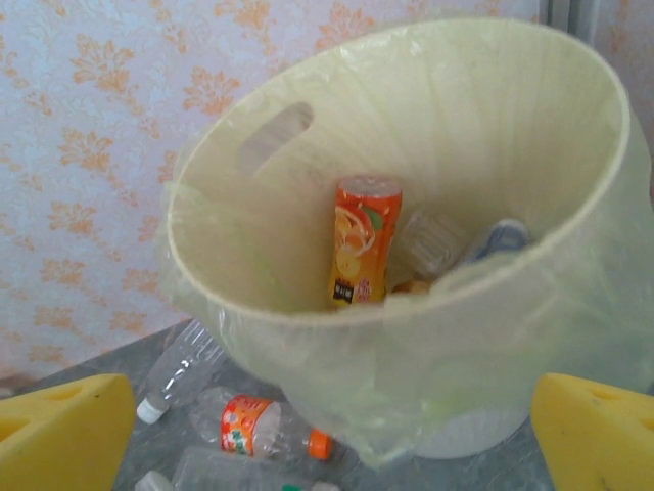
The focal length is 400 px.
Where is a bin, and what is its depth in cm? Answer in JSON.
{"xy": [307, 307], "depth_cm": 39.0}
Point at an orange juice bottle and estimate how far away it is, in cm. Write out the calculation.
Location: (363, 240)
Opposite edges: (360, 302), (370, 178)
Size in the image = sqrt((370 - 360)^2 + (302 - 178)^2) = 124 px
Actual size ≈ 12.4 cm
Depth = focal length * actual size / size in the image = 400 * 12.4 / 124 = 40.0 cm
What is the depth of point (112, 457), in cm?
8.6
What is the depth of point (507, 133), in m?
0.316
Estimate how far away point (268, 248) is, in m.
0.338
